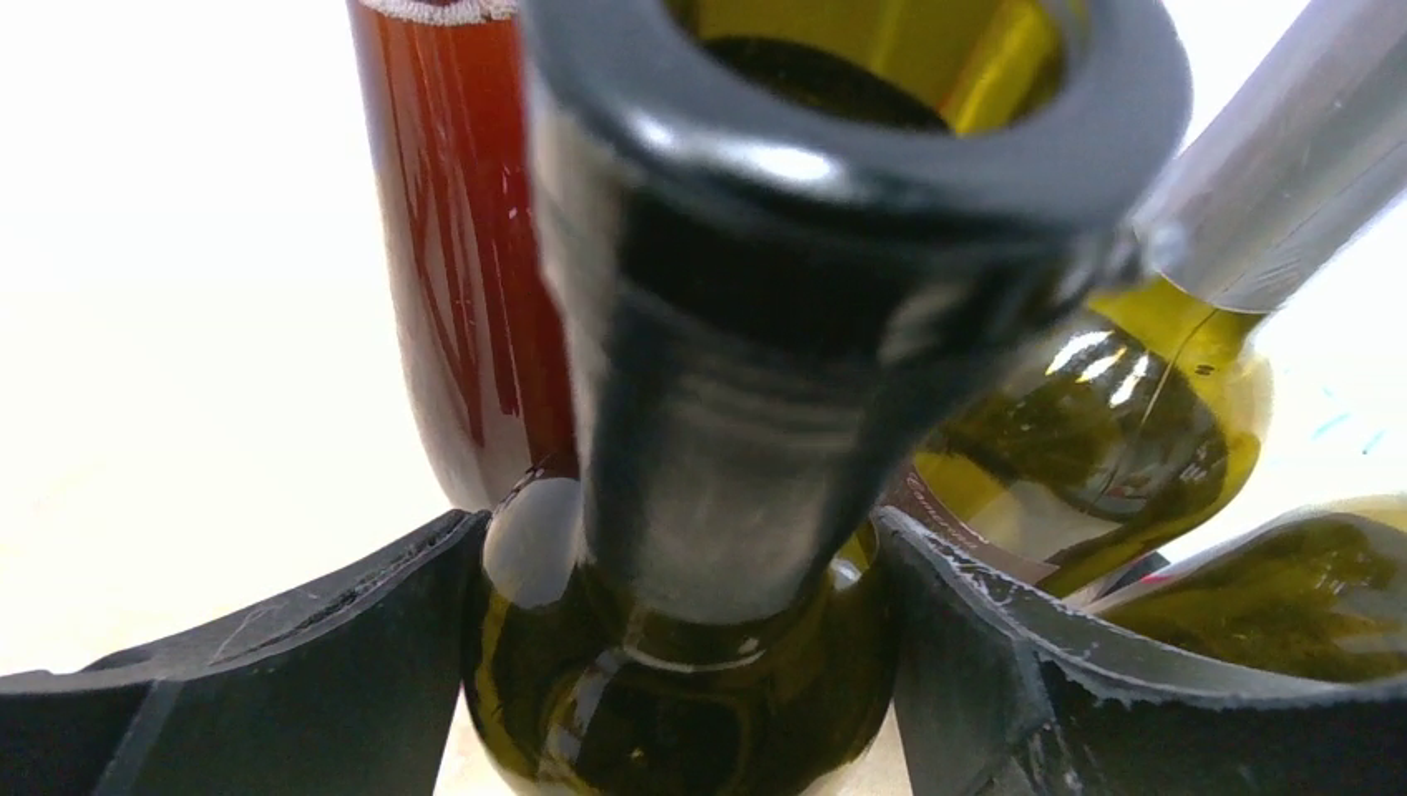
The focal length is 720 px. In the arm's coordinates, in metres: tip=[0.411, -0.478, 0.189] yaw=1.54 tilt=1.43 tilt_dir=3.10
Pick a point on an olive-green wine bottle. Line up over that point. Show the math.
Olive-green wine bottle: at (1281, 604)
Going straight down, the gripper lands at: (659, 697)
Offset right in the picture ~ 0.120 m
Offset up in the picture ~ -0.018 m (measured in the arm's xy plane; from this camera angle, the point appears above the landing spot)
Picture right, in the arm's axes = (cos(yaw), sin(yaw)) = (cos(1.54), sin(1.54)) = (0.031, 1.000)
Picture up, in the arm's axes = (-sin(yaw), cos(yaw)) = (-1.000, 0.031)
Move = offset right * picture right + offset up * picture up = 0.120 * (0.031, 1.000) + (-0.018) * (-1.000, 0.031) = (0.022, 0.119) m
New position = tip + move = (0.411, -0.478) + (0.022, 0.119) = (0.433, -0.359) m
Distance to move = sqrt(0.022**2 + 0.119**2) = 0.121 m
Lined up before the move (within 0.02 m)? 0.121 >= 0.02, so no
